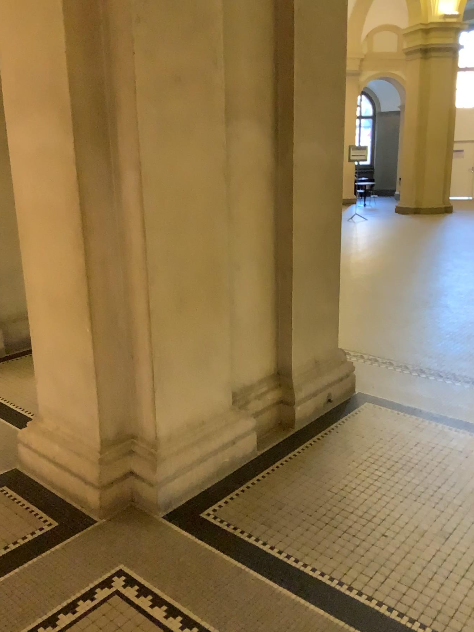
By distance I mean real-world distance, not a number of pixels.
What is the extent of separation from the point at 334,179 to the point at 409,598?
2305 millimetres

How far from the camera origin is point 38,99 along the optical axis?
2359mm

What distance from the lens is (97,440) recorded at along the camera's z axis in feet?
8.48

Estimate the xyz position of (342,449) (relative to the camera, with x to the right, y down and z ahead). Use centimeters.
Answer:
(58, 73, 314)

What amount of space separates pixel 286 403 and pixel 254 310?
24.7 inches

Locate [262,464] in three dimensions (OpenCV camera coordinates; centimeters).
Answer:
(13, 78, 300)

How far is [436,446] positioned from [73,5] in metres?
2.76

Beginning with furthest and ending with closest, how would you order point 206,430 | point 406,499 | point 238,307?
point 238,307 > point 206,430 > point 406,499

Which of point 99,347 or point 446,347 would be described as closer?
point 99,347

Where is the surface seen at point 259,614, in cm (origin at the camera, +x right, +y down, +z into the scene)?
(8, 106, 203)

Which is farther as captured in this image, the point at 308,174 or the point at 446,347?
the point at 446,347

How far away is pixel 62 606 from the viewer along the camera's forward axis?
81.7 inches

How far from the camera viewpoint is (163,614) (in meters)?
2.04

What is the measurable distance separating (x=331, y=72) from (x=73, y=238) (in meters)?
1.83

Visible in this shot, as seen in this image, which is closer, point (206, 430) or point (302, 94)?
point (206, 430)

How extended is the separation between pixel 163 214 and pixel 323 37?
154 centimetres

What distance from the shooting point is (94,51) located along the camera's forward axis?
7.30 feet

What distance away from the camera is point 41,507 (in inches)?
105

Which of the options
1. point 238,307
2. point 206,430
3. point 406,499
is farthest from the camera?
point 238,307

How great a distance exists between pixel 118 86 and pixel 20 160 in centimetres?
58

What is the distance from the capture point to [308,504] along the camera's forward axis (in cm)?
264

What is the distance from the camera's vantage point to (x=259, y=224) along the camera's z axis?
3125 mm

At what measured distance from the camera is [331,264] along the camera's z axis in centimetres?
360
